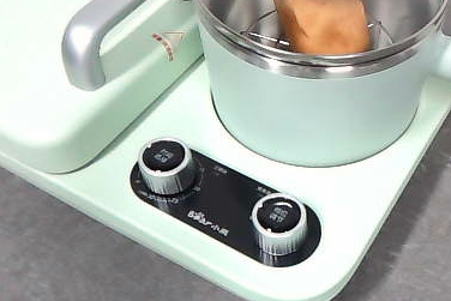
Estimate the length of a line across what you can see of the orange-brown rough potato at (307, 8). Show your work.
True size: about 5.8 cm
Endpoints: (276, 8), (364, 8)
Size in the image = 364 - 276 = 88 px
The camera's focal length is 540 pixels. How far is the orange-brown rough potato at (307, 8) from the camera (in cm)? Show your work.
Depth = focal length * true size / size in the image = 540 * 5.8 / 88 = 35.6 cm
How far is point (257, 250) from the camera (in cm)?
32.5
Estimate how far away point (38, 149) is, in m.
0.337
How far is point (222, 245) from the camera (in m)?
0.327
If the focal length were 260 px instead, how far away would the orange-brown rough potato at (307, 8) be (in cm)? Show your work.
Depth = focal length * true size / size in the image = 260 * 5.8 / 88 = 17.1 cm
